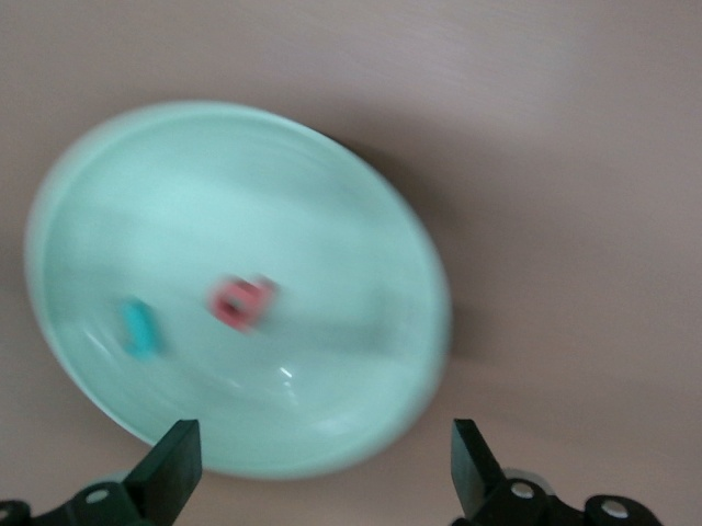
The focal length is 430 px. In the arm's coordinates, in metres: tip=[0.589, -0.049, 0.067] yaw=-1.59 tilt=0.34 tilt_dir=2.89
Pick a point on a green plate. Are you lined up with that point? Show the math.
Green plate: pixel (181, 197)
Going straight down, the gripper lands at: (343, 337)
Offset right in the image ≈ -0.075 m
Offset up in the image ≈ 0.074 m
Image right, in the arm's axes = (cos(yaw), sin(yaw)) = (cos(-1.59), sin(-1.59)) = (-0.019, -1.000)
Image up, in the arm's axes = (-sin(yaw), cos(yaw)) = (1.000, -0.019)
Move = offset right * image right + offset up * image up = -0.075 * (-0.019, -1.000) + 0.074 * (1.000, -0.019) = (0.075, 0.074) m
Target = tip + move = (0.589, -0.049) + (0.075, 0.074) = (0.664, 0.025) m
Length of the move = sqrt(0.075^2 + 0.074^2) = 0.105 m
Lined up (within 0.02 m)? 0.105 >= 0.02, so no
